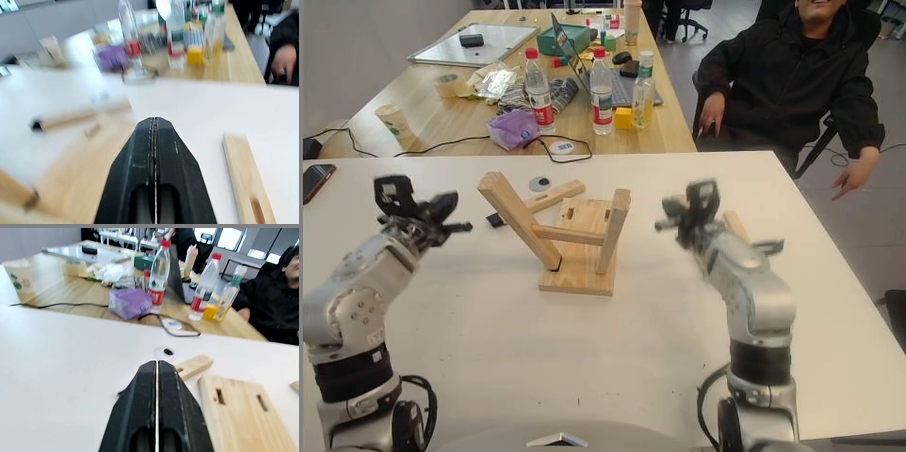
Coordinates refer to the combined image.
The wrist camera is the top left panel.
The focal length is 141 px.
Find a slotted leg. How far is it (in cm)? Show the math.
Location: (243, 173)
Edges: (231, 182), (260, 176)
Size in the image = √((260 − 231)² + (182 − 176)²) = 30 px
Actual size ≈ 3.7 cm
Depth = focal length × actual size ÷ size in the image = 141 × 3.7 ÷ 30 = 17.4 cm
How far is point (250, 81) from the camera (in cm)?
39.2
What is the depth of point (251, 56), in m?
0.496
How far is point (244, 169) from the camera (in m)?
0.192
